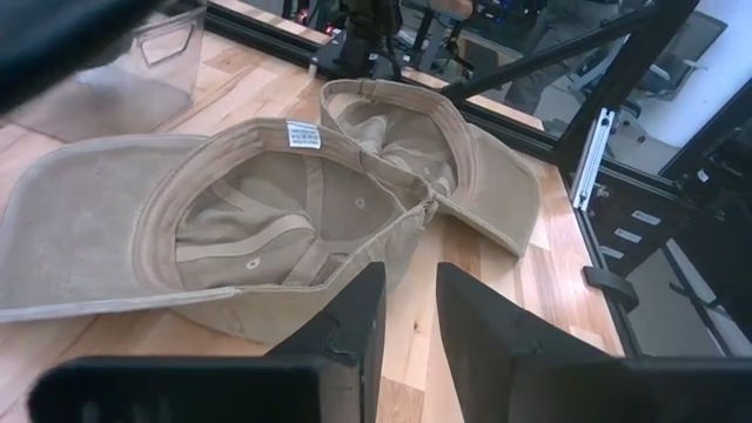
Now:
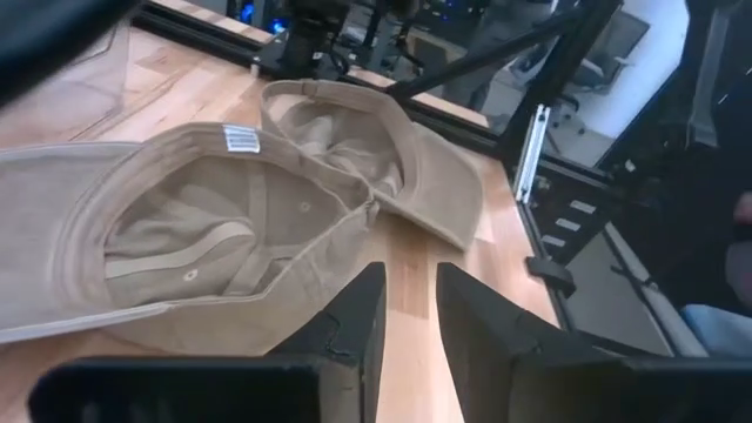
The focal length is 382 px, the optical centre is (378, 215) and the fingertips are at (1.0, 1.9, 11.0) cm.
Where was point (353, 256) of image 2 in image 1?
[409, 255]
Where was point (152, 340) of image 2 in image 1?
[216, 322]
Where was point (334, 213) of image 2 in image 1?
[389, 211]
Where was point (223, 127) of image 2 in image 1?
[287, 123]
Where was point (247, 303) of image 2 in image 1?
[308, 293]
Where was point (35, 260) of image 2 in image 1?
[117, 241]
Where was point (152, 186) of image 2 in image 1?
[219, 177]
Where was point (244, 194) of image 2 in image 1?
[302, 189]
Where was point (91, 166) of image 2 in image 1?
[166, 157]
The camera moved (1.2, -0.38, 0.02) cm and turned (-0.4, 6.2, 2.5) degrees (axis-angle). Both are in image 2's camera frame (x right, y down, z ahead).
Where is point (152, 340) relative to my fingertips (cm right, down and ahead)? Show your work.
Match in image 1: (216, 322)
Lens distortion: small, but the point shifts too little to triangulate reliably
Depth by eye ≈ 22.7 cm
Right of the camera ≈ -13.6 cm
Down from the camera ≈ 7.5 cm
Offset = (right, down, depth) − fingertips = (-13.6, 7.5, 22.7) − (1.0, 1.9, 11.0) = (-14.6, 5.6, 11.7) cm
Is that point where the fingertips would close? no
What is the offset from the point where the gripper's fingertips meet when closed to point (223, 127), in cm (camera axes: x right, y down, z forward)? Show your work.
Match in image 1: (287, 123)
Lens distortion: small
Corrected for the turn = (287, 123) rotated by (0.4, -6.2, -2.5) degrees = (238, 122)
Shift in x = 238 − 223 = 15 px
Pixels from centre = 238 − 378 = -140 px
Depth = (focal length × move right − pixels from centre × move ahead) / shift = (382 × 1.2 − (-140) × 0.02) / 15 = (458.4 − (-2.8)) / 15 = 461.2 / 15 = 30.7 cm
Right of the camera = (x − centre x) × depth / focal length = (223 − 378) × 30.7 / 382 = -12.5 cm
Down from the camera = (y − centre y) × depth / focal length = (127 − 215) × 30.7 / 382 = -7.1 cm
Offset = (right, down, depth) − fingertips = (-12.5, -7.1, 30.7) − (1.0, 1.9, 11.0) = (-13.5, -9.0, 19.7) cm
Is that point where the fingertips would close? no
